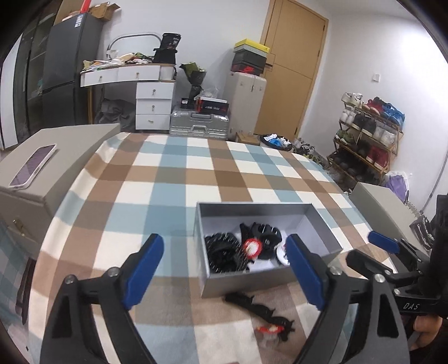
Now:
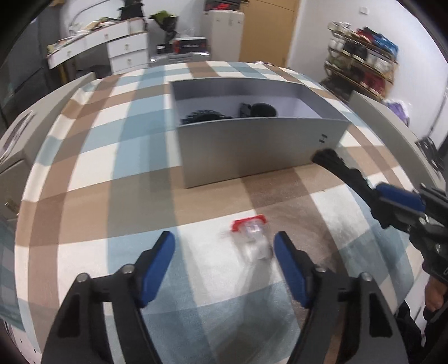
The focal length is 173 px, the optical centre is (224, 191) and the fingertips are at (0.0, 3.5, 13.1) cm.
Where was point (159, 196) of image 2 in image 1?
[179, 301]
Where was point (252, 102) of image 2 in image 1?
[263, 222]
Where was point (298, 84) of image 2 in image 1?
[306, 203]
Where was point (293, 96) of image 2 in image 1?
[300, 213]
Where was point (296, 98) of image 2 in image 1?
[302, 215]
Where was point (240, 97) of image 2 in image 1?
[254, 217]
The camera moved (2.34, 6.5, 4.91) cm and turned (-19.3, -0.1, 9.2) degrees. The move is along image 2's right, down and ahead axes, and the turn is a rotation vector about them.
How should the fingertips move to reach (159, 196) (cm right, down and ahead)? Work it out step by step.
Same point in image 1: (179, 301)
Lens distortion: too large to triangulate
Depth ~ 14.4 cm
Right of the camera ~ -5.7 cm
Down from the camera ~ 0.5 cm
Offset = (right, down, depth) - fingertips = (-5.7, 0.5, 14.4) - (0.0, 3.5, 13.1) = (-5.7, -3.0, 1.3) cm
Between the fingers? no
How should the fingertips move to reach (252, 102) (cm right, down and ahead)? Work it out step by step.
Same point in image 1: (263, 222)
Lens distortion: too large to triangulate
Depth ~ 20.1 cm
Right of the camera ~ 3.6 cm
Down from the camera ~ -11.5 cm
Offset = (right, down, depth) - fingertips = (3.6, -11.5, 20.1) - (0.0, 3.5, 13.1) = (3.6, -15.0, 7.0) cm
Between the fingers? no
